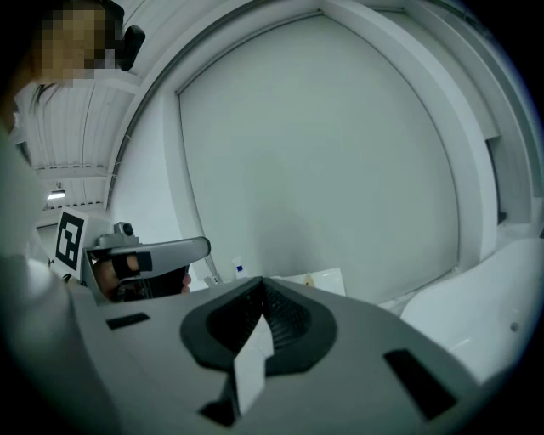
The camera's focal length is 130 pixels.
[request] From where the camera is, is point (x=176, y=134) the more distant one compared to point (x=322, y=194)? Return a boolean.
[reply] True
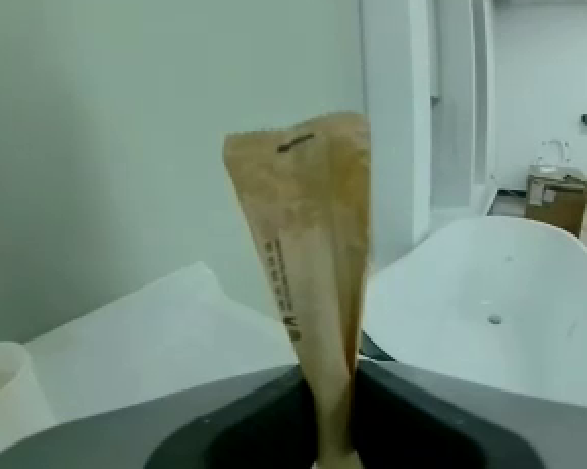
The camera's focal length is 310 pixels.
[request] From where the camera is, is point (x=327, y=194) the more distant one compared to point (x=312, y=92)? Return a boolean.
[reply] False
